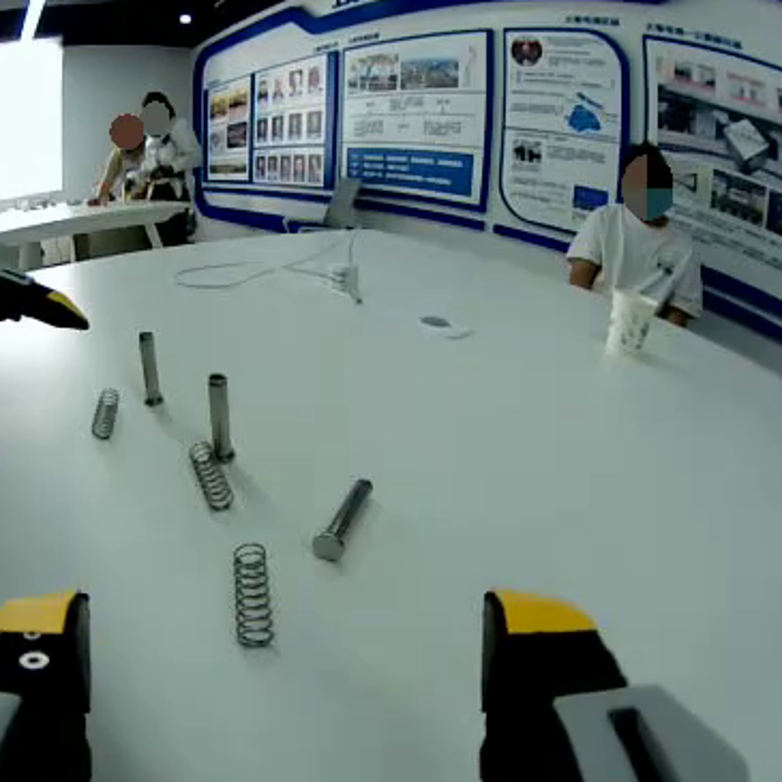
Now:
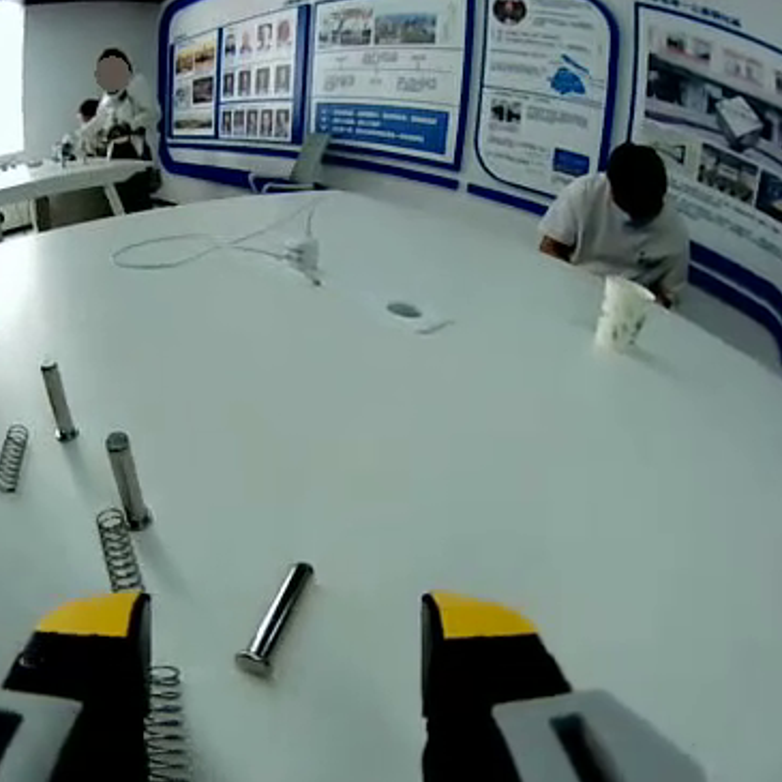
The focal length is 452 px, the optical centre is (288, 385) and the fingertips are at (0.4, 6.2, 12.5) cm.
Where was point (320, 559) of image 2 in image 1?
[376, 483]
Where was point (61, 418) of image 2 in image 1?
[150, 384]
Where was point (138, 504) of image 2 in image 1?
[226, 441]
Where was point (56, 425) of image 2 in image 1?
[145, 390]
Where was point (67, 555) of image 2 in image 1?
[162, 482]
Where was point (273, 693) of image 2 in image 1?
[343, 572]
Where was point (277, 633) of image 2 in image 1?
[347, 522]
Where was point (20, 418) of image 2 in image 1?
[110, 385]
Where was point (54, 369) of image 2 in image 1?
[149, 337]
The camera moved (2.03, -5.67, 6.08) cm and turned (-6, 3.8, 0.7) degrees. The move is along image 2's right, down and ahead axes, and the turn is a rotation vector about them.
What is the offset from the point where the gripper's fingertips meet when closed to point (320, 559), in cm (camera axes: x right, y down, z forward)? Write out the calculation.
In image 1: (376, 483)
Lens distortion: small
Without the rotation = (376, 483) rotated by (6, -3.8, -0.7) degrees = (345, 433)
Disparity in y = 433 - 559 = -126 px
Pixels from centre = 433 - 385 = 48 px
Depth = (focal length * move down - pixels from centre * move ahead) / disparity = (452 * (-5.67) - 48 * 6.08) / (-126) = (-2562.84 - 291.84) / (-126) = -2854.68 / (-126) = 22.7 cm
Right of the camera ~ 1.7 cm
Down from the camera ~ 9.2 cm
Offset = (right, down, depth) - fingertips = (1.7, 9.2, 22.7) - (0.4, 6.2, 12.5) = (1.3, 3.0, 10.2) cm
Between the fingers? no
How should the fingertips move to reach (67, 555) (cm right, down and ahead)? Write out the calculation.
In image 1: (162, 482)
Lens distortion: too large to triangulate
Depth by eye ~ 20.3 cm
Right of the camera ~ -11.5 cm
Down from the camera ~ 8.9 cm
Offset = (right, down, depth) - fingertips = (-11.5, 8.9, 20.3) - (0.4, 6.2, 12.5) = (-11.9, 2.7, 7.8) cm
Between the fingers? no
